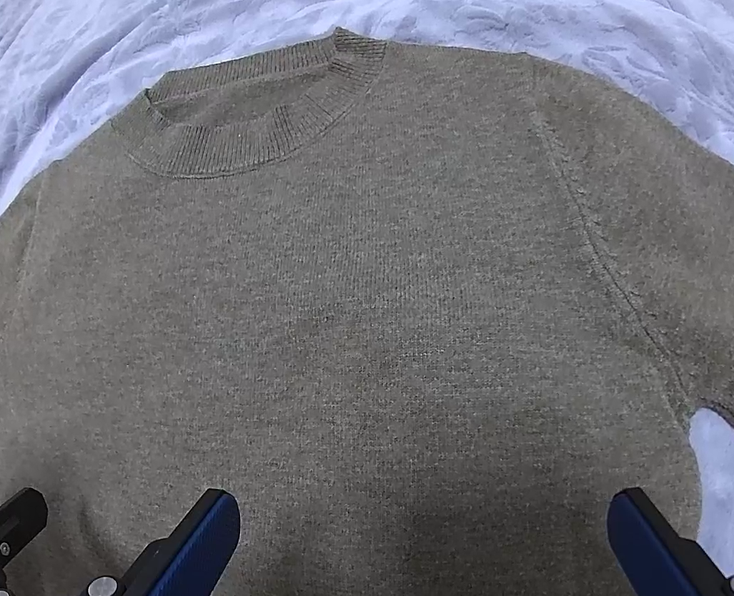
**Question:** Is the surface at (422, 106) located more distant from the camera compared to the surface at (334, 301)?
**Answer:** yep

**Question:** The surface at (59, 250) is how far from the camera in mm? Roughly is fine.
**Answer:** 217

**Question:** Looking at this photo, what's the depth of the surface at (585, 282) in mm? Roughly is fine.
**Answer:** 155

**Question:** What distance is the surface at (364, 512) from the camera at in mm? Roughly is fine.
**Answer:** 142

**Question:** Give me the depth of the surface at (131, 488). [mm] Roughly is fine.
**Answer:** 165

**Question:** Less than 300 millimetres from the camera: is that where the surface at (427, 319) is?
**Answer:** yep

